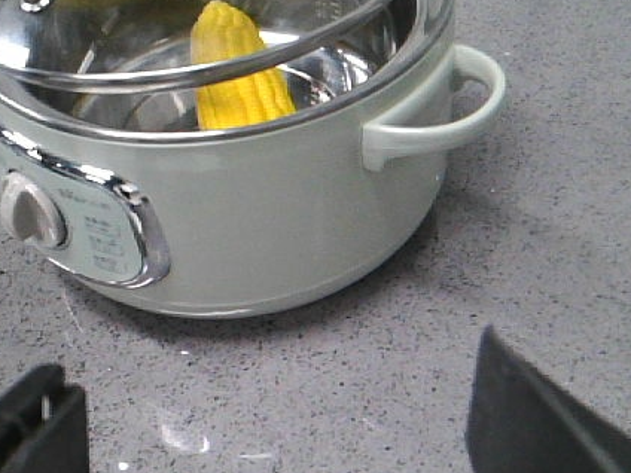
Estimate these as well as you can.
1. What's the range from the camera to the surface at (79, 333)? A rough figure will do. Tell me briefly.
It's about 15 in away.
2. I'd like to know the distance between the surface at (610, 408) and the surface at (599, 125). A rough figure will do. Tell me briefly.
Approximately 8 in.
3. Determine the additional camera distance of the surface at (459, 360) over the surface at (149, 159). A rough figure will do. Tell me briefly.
Around 3 in, I think.
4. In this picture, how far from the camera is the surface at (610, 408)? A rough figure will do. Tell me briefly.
Its depth is about 14 in.
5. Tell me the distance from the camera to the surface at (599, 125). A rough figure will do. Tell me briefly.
Estimated at 19 in.
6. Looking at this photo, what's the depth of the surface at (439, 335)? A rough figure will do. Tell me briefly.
I'd say 15 in.
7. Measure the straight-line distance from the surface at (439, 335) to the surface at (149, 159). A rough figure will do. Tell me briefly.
That's roughly 7 in.
